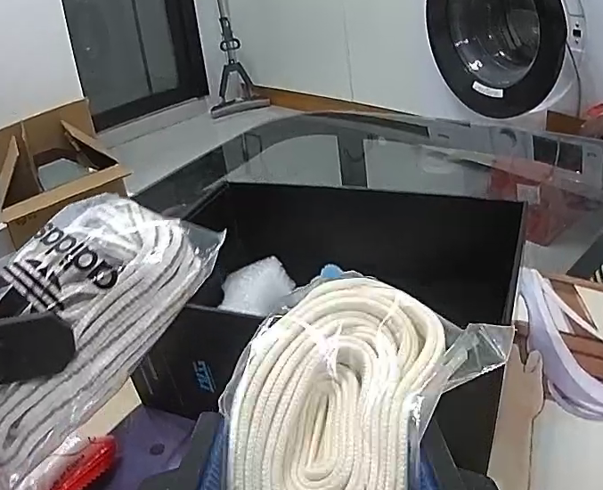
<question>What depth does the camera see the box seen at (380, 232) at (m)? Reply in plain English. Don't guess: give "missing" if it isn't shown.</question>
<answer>Around 0.29 meters.</answer>
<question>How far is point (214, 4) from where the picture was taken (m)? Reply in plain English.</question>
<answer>It's about 2.35 meters away.</answer>
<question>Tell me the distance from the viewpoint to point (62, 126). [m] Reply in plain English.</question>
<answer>Depth: 1.44 meters.</answer>
